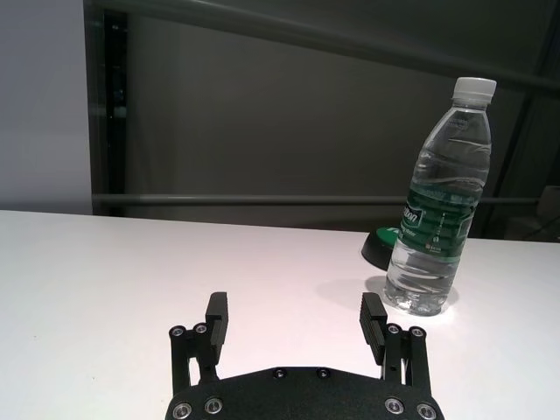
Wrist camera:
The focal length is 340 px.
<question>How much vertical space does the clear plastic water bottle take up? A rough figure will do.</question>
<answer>21 cm</answer>
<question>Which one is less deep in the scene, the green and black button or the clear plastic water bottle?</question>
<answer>the clear plastic water bottle</answer>
